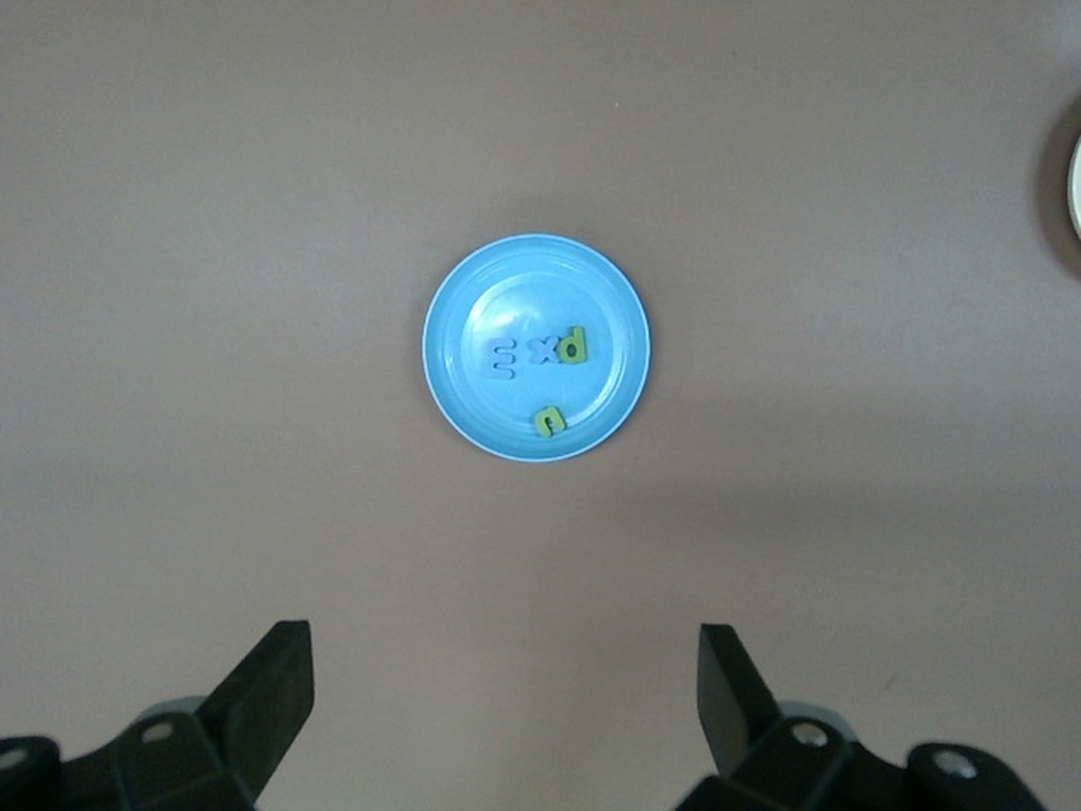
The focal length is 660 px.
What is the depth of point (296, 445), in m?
0.61
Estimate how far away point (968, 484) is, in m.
0.61
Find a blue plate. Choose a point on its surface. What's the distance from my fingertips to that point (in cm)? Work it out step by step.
Where the fingertips would meet: pixel (504, 660), depth ~ 16.4 cm
Blue plate: pixel (534, 328), depth ~ 58.8 cm
Forward = object depth - fingertip depth = 58.8 - 16.4 = 42.4 cm
Right of the fingertips ~ 0.0 cm
Down from the fingertips ~ -13.8 cm
Straight-line distance = sqrt(forward**2 + right**2 + down**2) = sqrt(42.4**2 + 0.0**2 + (-13.8)**2) = 44.6 cm
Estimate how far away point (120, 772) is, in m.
0.10
